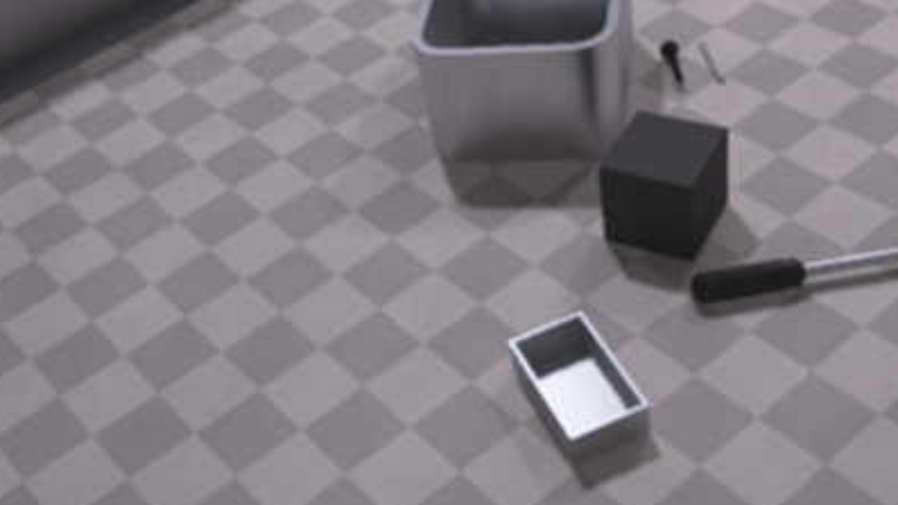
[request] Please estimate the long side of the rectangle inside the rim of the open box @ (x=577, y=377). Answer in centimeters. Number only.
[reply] 6.3
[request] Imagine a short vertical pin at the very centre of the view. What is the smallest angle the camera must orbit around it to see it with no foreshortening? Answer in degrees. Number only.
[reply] 41
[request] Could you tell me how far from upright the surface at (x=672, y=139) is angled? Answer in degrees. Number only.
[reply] 90
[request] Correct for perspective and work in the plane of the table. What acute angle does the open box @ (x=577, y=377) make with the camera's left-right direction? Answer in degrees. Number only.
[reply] 68
